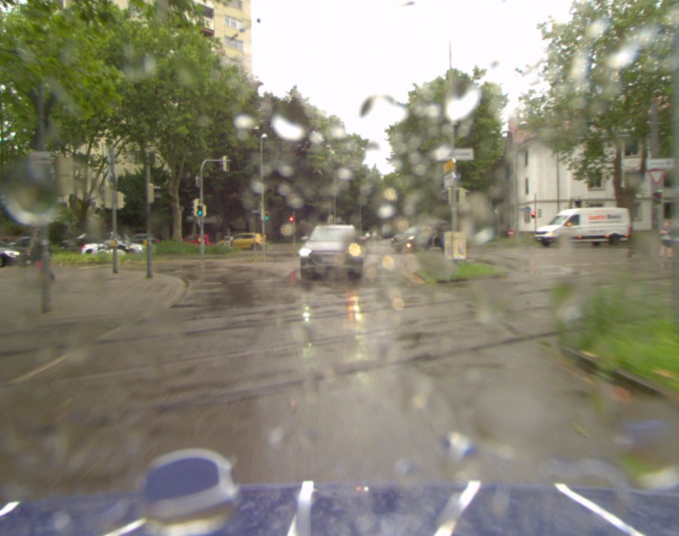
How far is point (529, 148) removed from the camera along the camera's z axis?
5241cm

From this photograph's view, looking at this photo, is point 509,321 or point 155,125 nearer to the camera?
point 509,321

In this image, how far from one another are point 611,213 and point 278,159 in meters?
29.5

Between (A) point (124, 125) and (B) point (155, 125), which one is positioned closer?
(A) point (124, 125)

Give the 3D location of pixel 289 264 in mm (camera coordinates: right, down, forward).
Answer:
(-2192, -201, 21017)

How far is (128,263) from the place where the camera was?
77.0 feet

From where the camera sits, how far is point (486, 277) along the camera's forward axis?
14.3 metres

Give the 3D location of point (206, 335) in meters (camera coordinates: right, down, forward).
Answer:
(-2.15, 1.06, 7.81)

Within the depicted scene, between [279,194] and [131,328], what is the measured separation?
4240 cm

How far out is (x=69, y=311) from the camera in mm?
10053

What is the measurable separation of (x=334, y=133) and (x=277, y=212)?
11551 mm

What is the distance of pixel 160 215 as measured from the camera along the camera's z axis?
47.8m

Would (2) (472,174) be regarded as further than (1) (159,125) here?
Yes

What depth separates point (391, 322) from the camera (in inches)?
323

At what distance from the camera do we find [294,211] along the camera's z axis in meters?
53.9

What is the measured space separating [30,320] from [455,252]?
37.7 feet

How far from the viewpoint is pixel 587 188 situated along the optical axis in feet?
158

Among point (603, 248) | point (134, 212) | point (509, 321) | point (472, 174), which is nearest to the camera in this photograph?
point (509, 321)

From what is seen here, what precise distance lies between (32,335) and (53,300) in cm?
425

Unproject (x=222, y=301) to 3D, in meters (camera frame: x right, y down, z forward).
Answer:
(-2.75, 0.75, 11.31)

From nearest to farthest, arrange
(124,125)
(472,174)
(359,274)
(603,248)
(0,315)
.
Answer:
(0,315) → (359,274) → (124,125) → (603,248) → (472,174)

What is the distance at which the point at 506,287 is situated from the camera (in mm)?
12213

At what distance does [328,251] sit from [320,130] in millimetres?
42490
